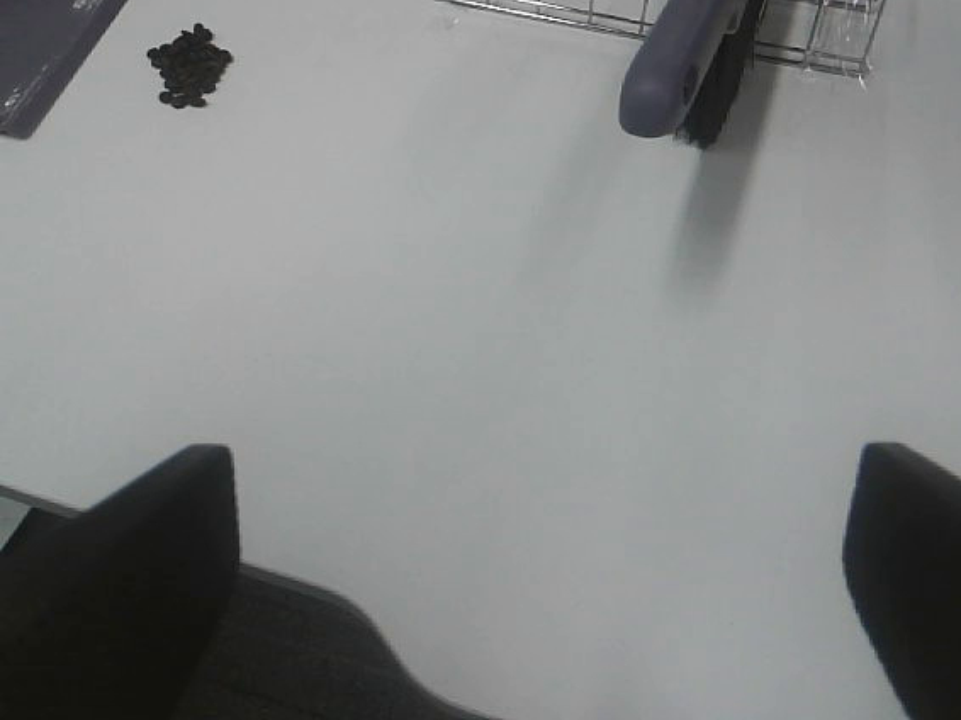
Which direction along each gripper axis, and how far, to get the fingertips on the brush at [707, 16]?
8 centimeters right, 5 centimeters up, 28 centimeters forward
